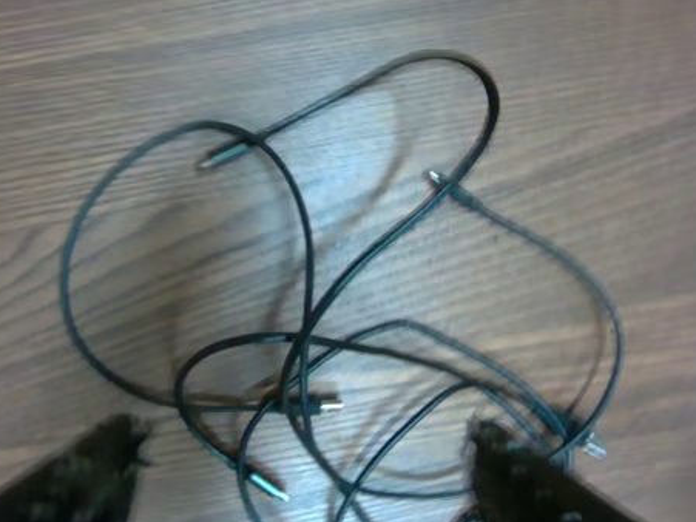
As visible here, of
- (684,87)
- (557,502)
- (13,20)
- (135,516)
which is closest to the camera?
(557,502)

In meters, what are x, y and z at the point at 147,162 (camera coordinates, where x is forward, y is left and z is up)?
(0.284, 0.117, 0.057)

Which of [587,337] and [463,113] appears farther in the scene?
[587,337]

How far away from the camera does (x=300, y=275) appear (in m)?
0.30

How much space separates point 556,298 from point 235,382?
21.0 centimetres

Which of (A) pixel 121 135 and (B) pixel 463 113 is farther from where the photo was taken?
(B) pixel 463 113

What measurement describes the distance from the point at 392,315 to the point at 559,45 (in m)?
0.20

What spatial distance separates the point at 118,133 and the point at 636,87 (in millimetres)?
322

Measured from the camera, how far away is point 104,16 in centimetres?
27.4

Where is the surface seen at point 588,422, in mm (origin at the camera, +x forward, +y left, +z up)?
(341, -158, -107)

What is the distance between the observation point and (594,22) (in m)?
0.32

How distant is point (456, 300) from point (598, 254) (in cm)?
9.9

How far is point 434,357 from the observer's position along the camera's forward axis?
1.054 ft

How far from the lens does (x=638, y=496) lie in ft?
1.16

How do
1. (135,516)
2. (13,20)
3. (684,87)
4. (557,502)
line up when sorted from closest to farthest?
(557,502) → (13,20) → (135,516) → (684,87)

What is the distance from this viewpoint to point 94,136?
10.94 inches

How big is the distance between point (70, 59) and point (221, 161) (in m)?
0.10

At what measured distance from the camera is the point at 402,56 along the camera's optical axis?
30.5 cm

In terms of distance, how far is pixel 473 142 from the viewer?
1.035 ft

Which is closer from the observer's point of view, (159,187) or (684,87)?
(159,187)

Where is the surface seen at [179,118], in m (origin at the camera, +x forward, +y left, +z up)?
(0.285, 0.098, 0.083)

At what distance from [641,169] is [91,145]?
0.34m

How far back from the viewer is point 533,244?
1.072 feet
